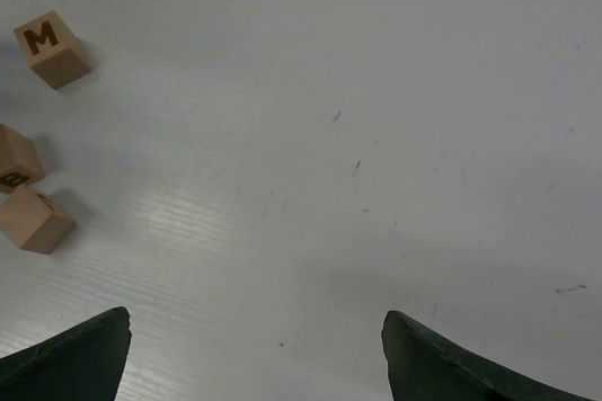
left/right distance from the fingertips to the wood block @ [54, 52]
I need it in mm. Left: 132mm.
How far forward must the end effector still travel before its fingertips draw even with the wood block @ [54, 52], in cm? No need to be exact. 20cm.
